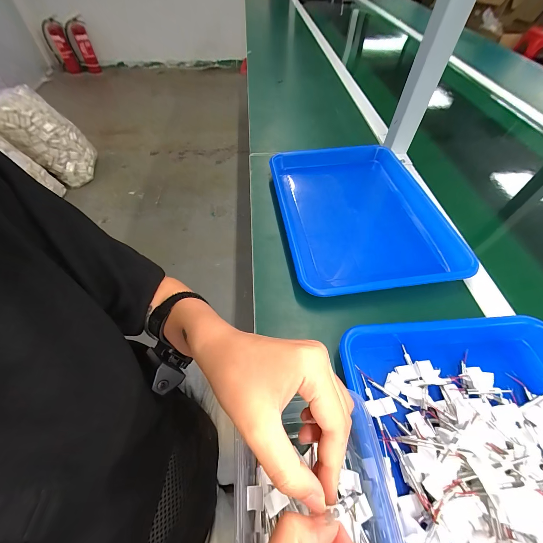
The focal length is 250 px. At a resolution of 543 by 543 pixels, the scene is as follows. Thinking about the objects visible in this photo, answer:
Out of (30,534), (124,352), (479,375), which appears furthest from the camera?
(479,375)

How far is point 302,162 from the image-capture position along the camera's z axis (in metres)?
0.51

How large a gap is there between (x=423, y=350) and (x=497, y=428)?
91mm

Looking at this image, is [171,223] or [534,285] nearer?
[534,285]

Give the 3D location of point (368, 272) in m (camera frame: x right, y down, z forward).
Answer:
(0.143, 0.002, 0.373)

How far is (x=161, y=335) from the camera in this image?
0.907 ft

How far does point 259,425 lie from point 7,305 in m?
0.17

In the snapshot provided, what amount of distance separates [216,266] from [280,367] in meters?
1.22

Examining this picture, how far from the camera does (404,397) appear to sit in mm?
264

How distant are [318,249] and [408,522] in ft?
1.00

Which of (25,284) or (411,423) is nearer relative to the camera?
(25,284)

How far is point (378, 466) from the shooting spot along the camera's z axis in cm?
23.1

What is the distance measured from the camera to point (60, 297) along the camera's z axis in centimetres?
18.3

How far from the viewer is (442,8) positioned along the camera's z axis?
1.277 feet

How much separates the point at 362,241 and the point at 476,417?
0.822ft

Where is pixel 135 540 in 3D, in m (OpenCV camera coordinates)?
(-0.119, 0.235, 0.222)

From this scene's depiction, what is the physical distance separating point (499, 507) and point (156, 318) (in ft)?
1.11

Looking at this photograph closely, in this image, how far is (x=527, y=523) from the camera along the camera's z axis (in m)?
0.19

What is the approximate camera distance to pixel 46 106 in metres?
1.41

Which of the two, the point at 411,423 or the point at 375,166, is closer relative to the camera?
the point at 411,423

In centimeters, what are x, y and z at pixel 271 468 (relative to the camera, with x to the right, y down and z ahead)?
(0.0, 10.9, 14.1)

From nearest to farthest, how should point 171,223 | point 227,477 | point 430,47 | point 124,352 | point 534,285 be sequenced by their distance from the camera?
1. point 124,352
2. point 227,477
3. point 430,47
4. point 534,285
5. point 171,223

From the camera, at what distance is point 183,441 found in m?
0.30
